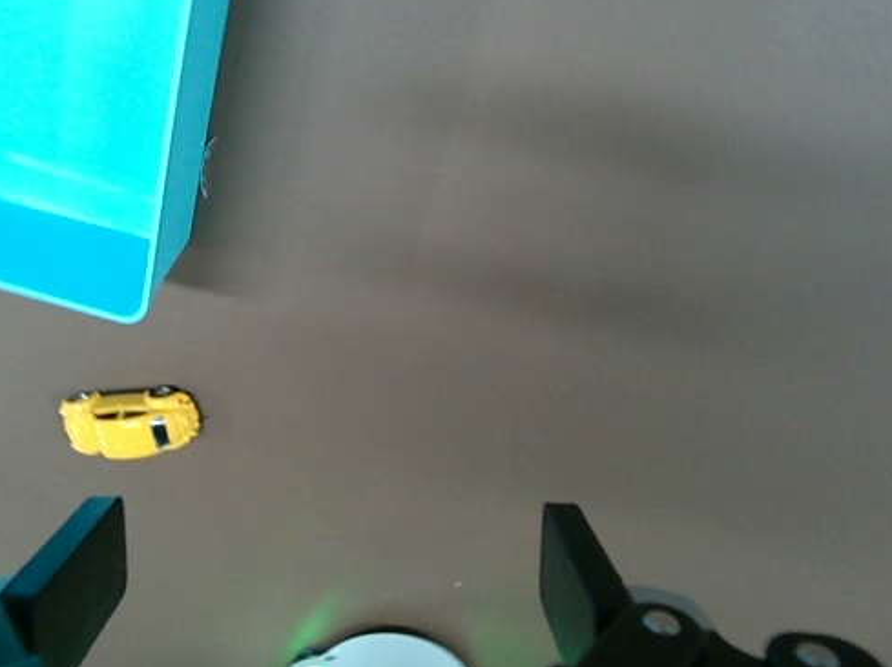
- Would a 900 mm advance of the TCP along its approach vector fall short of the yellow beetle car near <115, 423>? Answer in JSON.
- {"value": false}
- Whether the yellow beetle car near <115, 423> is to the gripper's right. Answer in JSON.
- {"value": false}
